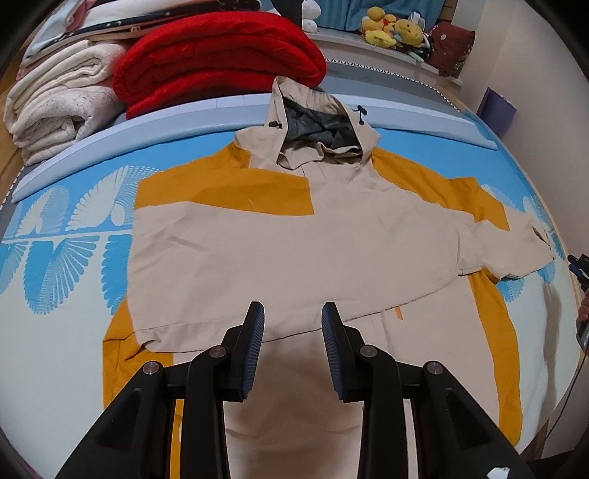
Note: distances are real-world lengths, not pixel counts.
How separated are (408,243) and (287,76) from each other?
494 millimetres

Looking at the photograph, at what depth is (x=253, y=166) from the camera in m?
0.311

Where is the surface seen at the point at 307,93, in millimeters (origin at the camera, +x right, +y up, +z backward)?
(30, 324, -388)

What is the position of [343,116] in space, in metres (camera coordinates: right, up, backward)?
(0.085, 0.227, -0.330)

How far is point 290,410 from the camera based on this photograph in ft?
0.618

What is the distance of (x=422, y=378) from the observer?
2.51 inches

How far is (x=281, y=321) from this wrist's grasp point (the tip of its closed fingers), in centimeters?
11.1

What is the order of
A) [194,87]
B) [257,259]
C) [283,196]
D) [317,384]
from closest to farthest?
[317,384] → [257,259] → [283,196] → [194,87]

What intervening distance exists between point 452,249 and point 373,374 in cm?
34.0

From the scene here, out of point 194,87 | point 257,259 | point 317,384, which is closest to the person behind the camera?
point 317,384

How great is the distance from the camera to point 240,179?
0.288 meters

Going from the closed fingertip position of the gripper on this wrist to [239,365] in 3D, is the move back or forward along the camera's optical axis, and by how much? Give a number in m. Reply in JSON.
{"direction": "back", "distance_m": 0.057}

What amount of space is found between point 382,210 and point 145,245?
1.114ft

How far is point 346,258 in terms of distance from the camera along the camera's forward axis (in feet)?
0.919

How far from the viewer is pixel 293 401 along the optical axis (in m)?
0.193

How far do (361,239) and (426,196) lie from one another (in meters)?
0.184

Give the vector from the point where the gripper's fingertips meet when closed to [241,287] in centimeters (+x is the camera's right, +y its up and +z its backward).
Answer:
(-5.6, -0.6, -11.1)

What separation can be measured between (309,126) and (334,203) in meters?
0.156

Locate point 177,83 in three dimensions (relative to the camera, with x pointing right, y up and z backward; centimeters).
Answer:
(-28.8, 41.7, -39.6)

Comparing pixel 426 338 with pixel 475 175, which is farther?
pixel 475 175

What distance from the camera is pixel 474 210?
35.1 cm

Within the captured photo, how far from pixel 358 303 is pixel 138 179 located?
0.419m

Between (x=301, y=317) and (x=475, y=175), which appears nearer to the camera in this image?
(x=301, y=317)

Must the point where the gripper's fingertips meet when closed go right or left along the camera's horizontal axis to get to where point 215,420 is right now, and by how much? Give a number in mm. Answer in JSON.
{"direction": "left", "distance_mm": 22}

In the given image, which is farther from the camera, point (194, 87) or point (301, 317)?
point (194, 87)

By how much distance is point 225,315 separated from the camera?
22.5 centimetres

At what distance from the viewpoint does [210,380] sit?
0.206 feet
